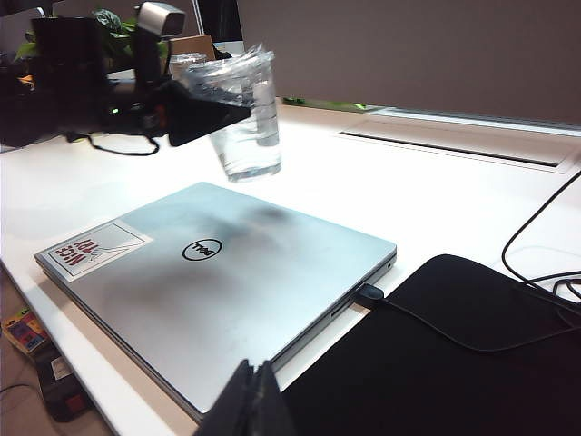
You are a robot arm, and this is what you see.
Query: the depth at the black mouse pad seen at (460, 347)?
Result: 28.9 cm
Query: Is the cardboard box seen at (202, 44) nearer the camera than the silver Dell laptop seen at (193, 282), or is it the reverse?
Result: the silver Dell laptop
